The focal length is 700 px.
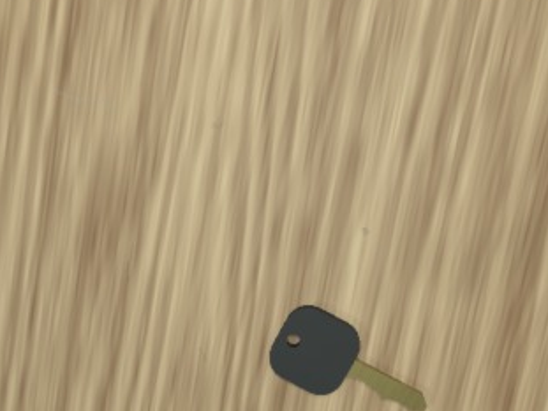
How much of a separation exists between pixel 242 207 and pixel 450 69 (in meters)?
0.072

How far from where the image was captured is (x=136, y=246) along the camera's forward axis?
213 mm

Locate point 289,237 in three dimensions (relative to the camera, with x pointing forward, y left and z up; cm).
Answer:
(20.9, -0.5, -0.9)

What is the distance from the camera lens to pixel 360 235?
20.7cm

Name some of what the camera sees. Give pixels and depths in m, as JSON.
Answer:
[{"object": "key", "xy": [332, 358], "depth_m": 0.209}]

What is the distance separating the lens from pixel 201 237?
211 mm

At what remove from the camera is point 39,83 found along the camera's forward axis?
20.9 centimetres

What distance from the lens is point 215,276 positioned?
21.2 cm

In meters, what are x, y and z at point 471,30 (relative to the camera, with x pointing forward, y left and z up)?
(0.197, -0.056, 0.050)

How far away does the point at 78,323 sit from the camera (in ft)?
0.714

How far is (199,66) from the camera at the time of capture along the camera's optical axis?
20.4cm

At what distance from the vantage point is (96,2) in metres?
0.204
